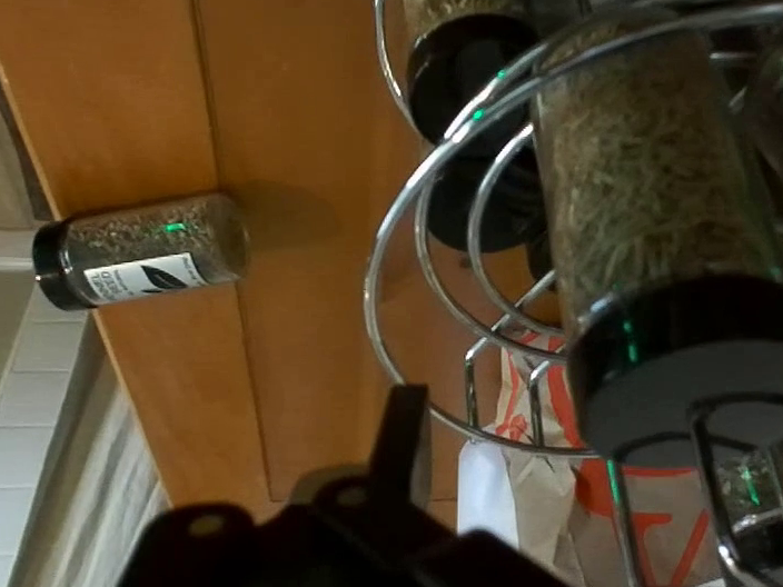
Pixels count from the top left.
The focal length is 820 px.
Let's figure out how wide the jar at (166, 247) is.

4.4 centimeters.

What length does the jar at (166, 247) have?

9.9 centimeters.

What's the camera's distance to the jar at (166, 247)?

39.0 centimeters.

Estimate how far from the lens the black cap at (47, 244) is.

39.5 centimeters.

